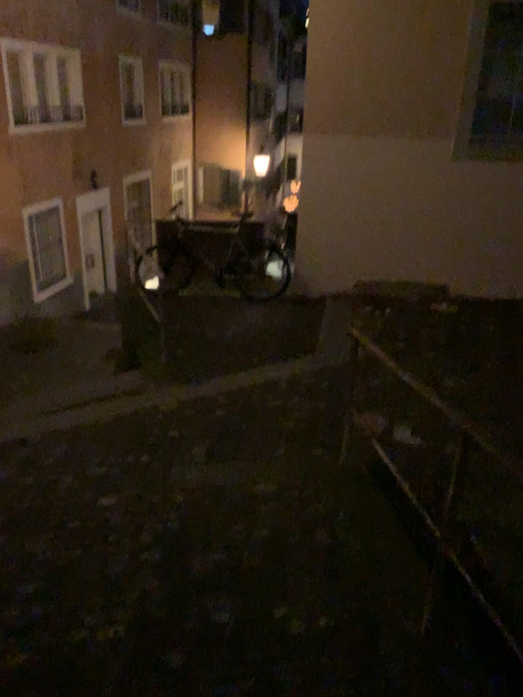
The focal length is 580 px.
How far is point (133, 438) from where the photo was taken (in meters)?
3.71

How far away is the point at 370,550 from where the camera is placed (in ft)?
7.73

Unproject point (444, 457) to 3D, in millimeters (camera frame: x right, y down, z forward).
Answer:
(1139, 723, 3617)

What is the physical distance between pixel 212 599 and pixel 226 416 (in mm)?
2028

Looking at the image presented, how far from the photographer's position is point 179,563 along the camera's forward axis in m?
2.29

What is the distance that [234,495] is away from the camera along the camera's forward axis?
288cm

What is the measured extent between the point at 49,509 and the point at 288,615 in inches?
55.4

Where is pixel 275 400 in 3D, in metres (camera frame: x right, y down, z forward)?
(0.11, 0.44, 4.30)

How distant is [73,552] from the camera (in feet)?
7.87

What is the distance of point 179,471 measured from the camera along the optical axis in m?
3.23

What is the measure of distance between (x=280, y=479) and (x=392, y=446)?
1036mm

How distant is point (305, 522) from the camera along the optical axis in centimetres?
257

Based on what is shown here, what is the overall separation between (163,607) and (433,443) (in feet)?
7.49

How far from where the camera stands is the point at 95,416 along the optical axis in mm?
4109

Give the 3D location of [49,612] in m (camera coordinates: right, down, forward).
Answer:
(-0.73, 0.94, 2.01)

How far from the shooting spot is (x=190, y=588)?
2.13 m
